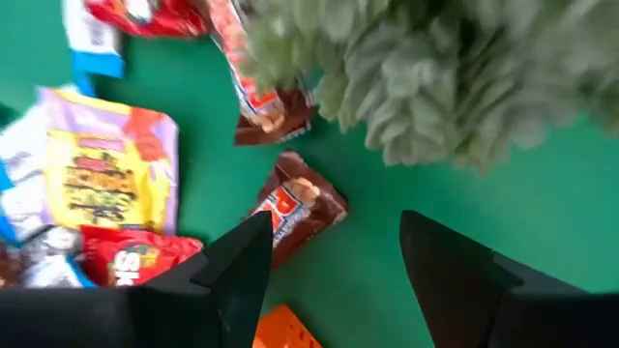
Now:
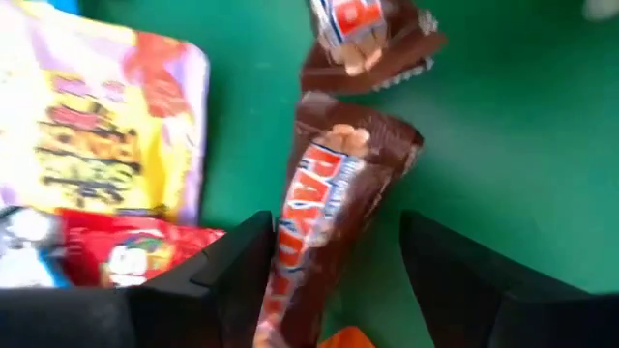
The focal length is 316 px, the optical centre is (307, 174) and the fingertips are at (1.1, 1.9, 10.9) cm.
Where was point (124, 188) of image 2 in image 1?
[124, 209]
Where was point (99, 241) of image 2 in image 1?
[107, 248]
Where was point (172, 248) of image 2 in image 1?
[158, 252]
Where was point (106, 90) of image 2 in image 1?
[112, 144]
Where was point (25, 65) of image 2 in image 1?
[60, 130]
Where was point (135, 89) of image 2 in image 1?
[131, 143]
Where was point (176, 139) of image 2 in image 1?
[159, 175]
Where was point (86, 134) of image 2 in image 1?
[98, 174]
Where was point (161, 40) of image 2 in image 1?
[146, 112]
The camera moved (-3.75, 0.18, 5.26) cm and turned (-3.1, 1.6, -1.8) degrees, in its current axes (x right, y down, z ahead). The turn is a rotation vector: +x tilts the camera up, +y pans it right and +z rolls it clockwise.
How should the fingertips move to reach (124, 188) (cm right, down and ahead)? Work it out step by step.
In image 1: (124, 209)
Lens distortion: small
With the camera's turn undone = (124, 209) rotated by (3.1, -1.6, 1.8) degrees = (112, 186)
Parallax in x = 112 − 124 = -12 px
Pixels from centre = 112 − 307 = -195 px
Depth = (focal length × move right − pixels from centre × move ahead) / parallax = (316 × (-3.75) − (-195) × 5.26) / (-12) = (-1185 − (-1025.7)) / (-12) = -159.3 / (-12) = 13.3 cm
Right of the camera = (x − centre x) × depth / focal length = (124 − 307) × 13.3 / 316 = -7.7 cm
Down from the camera = (y − centre y) × depth / focal length = (188 − 174) × 13.3 / 316 = 0.6 cm
From the fingertips = (right, down, depth) − fingertips = (-7.7, 0.6, 13.3) − (1.1, 1.9, 10.9) = (-8.8, -1.3, 2.4) cm
Would closing now pinch that exact spot? no
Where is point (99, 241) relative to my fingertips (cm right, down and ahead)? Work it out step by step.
In image 1: (107, 248)
Lens distortion: small
With the camera's turn undone = (107, 248) rotated by (3.1, -1.6, 1.8) degrees = (95, 225)
Parallax in y = 225 − 241 = -16 px
Pixels from centre = 225 − 174 = 51 px
Depth = (focal length × move down − pixels from centre × move ahead) / parallax = (316 × 0.18 − 51 × 5.26) / (-16) = (56.88 − 268.26) / (-16) = -211.38 / (-16) = 13.2 cm
Right of the camera = (x − centre x) × depth / focal length = (99 − 307) × 13.2 / 316 = -8.7 cm
Down from the camera = (y − centre y) × depth / focal length = (241 − 174) × 13.2 / 316 = 2.8 cm
From the fingertips = (right, down, depth) − fingertips = (-8.7, 2.8, 13.2) − (1.1, 1.9, 10.9) = (-9.8, 0.9, 2.3) cm
Would closing now pinch that exact spot? no
